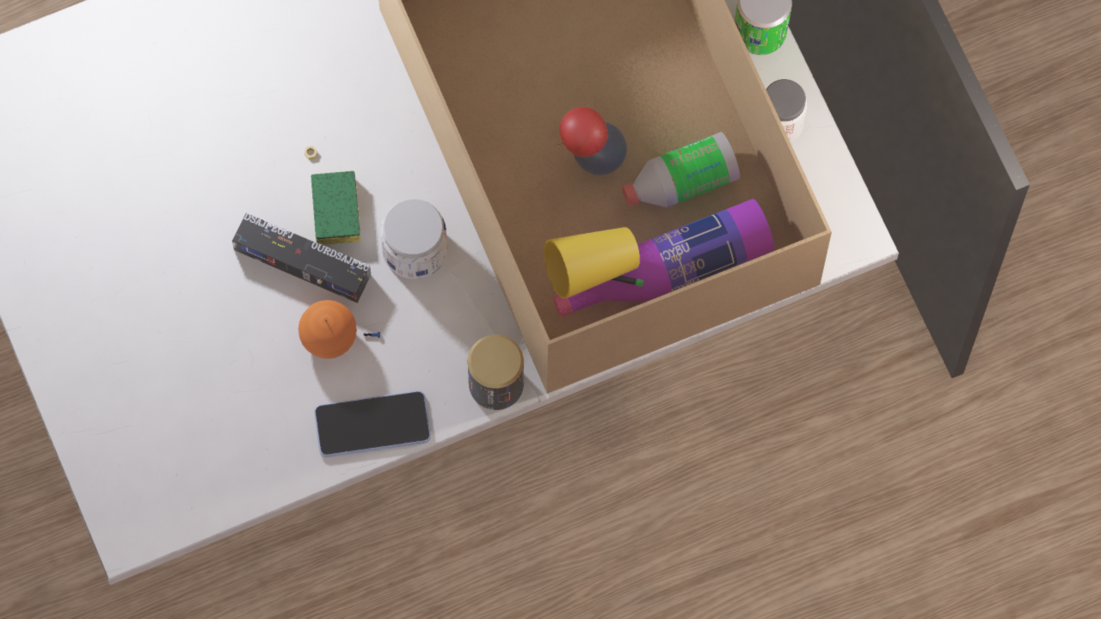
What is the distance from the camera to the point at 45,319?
18.016 ft

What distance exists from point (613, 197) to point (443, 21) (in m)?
0.346

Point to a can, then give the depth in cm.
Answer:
(495, 371), 535.7 cm

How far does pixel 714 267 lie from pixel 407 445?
474mm

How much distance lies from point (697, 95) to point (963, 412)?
911 mm

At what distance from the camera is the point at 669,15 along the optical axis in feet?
18.464

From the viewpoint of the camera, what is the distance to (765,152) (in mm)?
5500

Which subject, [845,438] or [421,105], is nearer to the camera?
[421,105]

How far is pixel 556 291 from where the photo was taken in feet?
17.697

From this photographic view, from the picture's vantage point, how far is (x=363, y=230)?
553.3cm

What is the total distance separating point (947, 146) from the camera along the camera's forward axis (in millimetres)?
5716

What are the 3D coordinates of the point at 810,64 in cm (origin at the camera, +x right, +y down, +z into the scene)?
(40.5, -38.2, 635.0)

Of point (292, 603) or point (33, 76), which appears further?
point (292, 603)

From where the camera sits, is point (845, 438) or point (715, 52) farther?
point (845, 438)

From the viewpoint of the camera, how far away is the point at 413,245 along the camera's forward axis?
5427 mm

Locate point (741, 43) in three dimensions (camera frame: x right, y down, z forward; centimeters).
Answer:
(25.2, -35.1, 538.2)

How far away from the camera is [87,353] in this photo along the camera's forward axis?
5477 mm

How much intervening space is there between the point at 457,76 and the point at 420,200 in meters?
0.235

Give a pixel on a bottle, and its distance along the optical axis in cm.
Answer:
(685, 257), 544.1 cm
